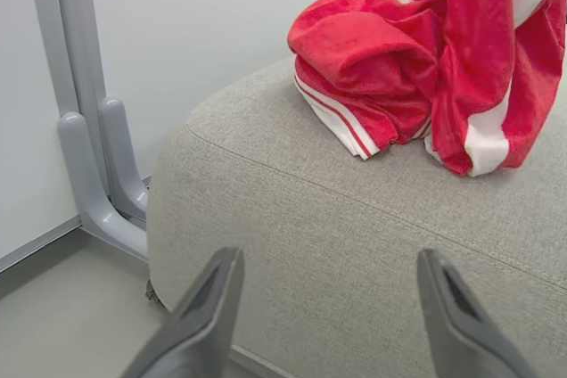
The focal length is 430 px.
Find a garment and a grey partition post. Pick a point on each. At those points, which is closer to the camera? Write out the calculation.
Garment: pixel (446, 59), depth ≈ 34.1 cm
Grey partition post: pixel (81, 112), depth ≈ 60.1 cm
Compare the depths: 34.1 < 60.1
Closer to the camera: garment
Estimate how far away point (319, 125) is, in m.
0.40
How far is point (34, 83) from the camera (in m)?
0.52
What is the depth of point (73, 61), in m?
0.56
